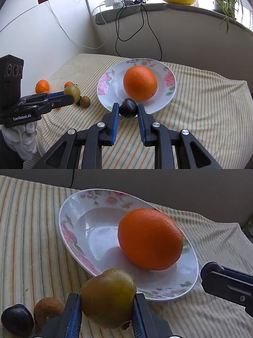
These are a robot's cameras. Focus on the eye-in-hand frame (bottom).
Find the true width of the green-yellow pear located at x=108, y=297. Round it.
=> 0.03 m.
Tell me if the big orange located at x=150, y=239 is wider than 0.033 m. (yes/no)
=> Yes.
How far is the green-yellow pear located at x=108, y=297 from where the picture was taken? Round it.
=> 0.11 m.
